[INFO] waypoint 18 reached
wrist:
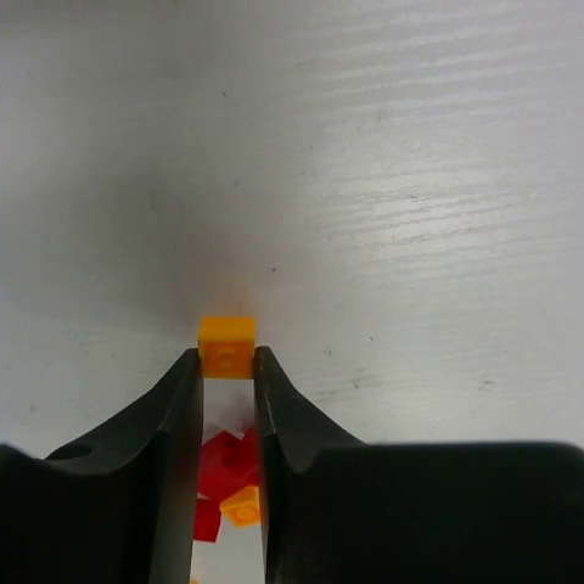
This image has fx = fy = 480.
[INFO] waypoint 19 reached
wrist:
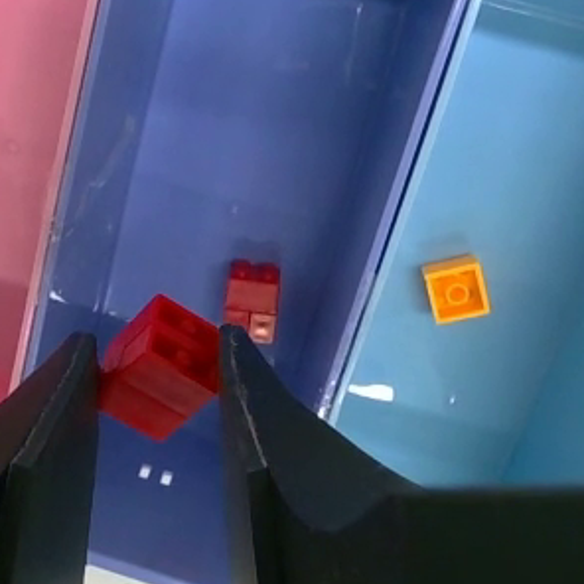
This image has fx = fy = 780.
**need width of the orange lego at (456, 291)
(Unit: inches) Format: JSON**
{"result_in": 0.7}

